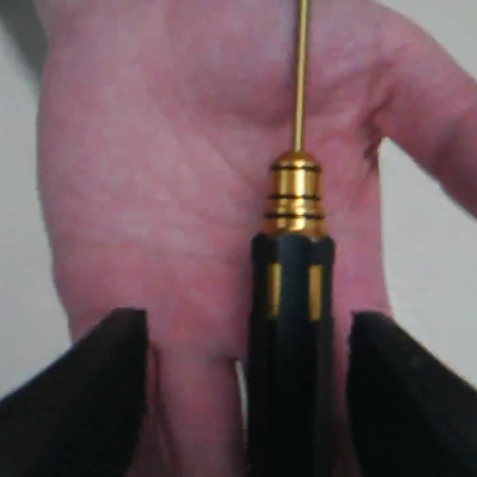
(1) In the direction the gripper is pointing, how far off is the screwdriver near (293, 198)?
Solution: about 7mm
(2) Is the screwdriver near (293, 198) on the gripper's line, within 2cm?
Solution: no
